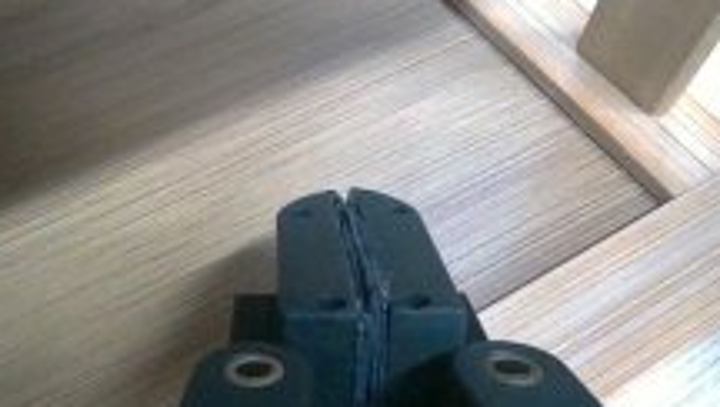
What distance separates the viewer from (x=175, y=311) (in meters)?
0.110

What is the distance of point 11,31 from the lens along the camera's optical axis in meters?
0.140

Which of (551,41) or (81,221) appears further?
(551,41)

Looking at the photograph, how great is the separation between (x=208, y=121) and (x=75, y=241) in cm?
3.3

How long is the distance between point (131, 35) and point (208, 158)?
0.117 ft

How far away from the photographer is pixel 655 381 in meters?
0.117

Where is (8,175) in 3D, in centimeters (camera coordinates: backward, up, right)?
(-12.0, 0.5, -6.1)

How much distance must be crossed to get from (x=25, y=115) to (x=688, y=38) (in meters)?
0.115

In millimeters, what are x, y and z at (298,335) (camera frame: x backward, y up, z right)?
(-74, -14, -6)

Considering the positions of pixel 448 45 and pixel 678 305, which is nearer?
pixel 678 305

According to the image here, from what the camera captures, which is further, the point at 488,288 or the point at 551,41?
the point at 551,41

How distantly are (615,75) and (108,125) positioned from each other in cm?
9.3

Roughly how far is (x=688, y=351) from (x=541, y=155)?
40 millimetres

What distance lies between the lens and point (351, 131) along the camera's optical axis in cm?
13.4

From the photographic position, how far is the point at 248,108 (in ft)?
0.442

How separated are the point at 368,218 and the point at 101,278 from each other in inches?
1.85

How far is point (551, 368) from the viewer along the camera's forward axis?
7.2 centimetres

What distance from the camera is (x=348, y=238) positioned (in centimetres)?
8.9

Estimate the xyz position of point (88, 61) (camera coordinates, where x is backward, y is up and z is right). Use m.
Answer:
(-0.138, 0.028, -0.053)

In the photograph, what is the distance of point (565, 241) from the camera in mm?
125

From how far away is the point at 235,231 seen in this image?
11.9 cm
